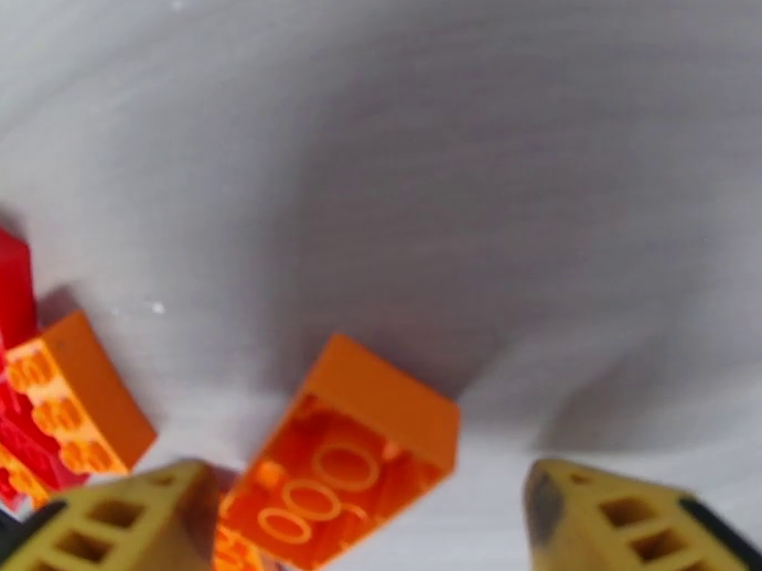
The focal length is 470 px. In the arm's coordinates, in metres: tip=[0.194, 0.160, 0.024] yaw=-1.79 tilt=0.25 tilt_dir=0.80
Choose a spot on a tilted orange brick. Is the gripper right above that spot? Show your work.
Tilted orange brick: at (347, 461)
Where the gripper would land: (387, 487)
Offset right in the picture ≈ -0.008 m
Offset up in the picture ≈ 0.010 m
Picture right, in the arm's axes = (cos(yaw), sin(yaw)) = (cos(-1.79), sin(-1.79)) = (-0.217, -0.976)
Picture up, in the arm's axes = (-sin(yaw), cos(yaw)) = (0.976, -0.217)
Move = offset right × picture right + offset up × picture up = -0.008 × (-0.217, -0.976) + 0.010 × (0.976, -0.217) = (0.011, 0.006) m
Goal = tip + move = (0.194, 0.160) + (0.011, 0.006) = (0.205, 0.166) m
Length of the move = √(0.011² + 0.006²) = 0.013 m
Lined up (within 0.02 m)? 0.013 < 0.02, so yes
